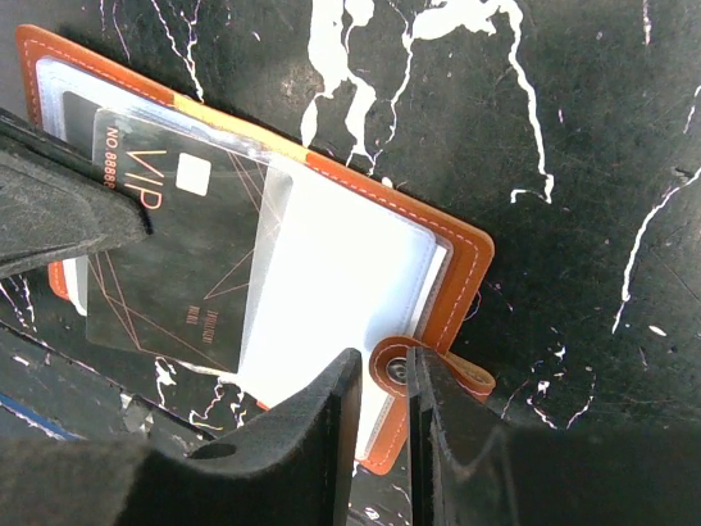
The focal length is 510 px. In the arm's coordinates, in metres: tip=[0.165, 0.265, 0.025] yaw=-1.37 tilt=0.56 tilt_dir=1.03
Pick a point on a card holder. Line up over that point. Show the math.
Card holder: pixel (468, 244)
Going straight down, the gripper lands at: (389, 349)
Error right in the image ≈ 0.021 m
Error up in the image ≈ 0.036 m
Image right, in the arm's axes = (cos(yaw), sin(yaw)) = (cos(-1.37), sin(-1.37)) = (0.199, -0.980)
Image up, in the arm's axes = (-sin(yaw), cos(yaw)) = (0.980, 0.199)
Move = error right × image right + error up × image up = 0.021 × (0.199, -0.980) + 0.036 × (0.980, 0.199) = (0.039, -0.013) m
New position = tip + move = (0.165, 0.265) + (0.039, -0.013) = (0.204, 0.252) m
Length of the move = √(0.039² + (-0.013)²) = 0.041 m
Lined up already (within 0.02 m)? 0.041 ≥ 0.02, so no
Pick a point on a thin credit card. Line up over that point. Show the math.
Thin credit card: pixel (167, 294)
Going straight down, the gripper lands at: (389, 349)
Error right in the image ≈ -0.076 m
Error up in the image ≈ 0.006 m
Image right, in the arm's axes = (cos(yaw), sin(yaw)) = (cos(-1.37), sin(-1.37)) = (0.199, -0.980)
Image up, in the arm's axes = (-sin(yaw), cos(yaw)) = (0.980, 0.199)
Move = error right × image right + error up × image up = -0.076 × (0.199, -0.980) + 0.006 × (0.980, 0.199) = (-0.009, 0.076) m
New position = tip + move = (0.165, 0.265) + (-0.009, 0.076) = (0.156, 0.341) m
Length of the move = √((-0.009)² + 0.076²) = 0.077 m
Lined up already (within 0.02 m)? 0.077 ≥ 0.02, so no
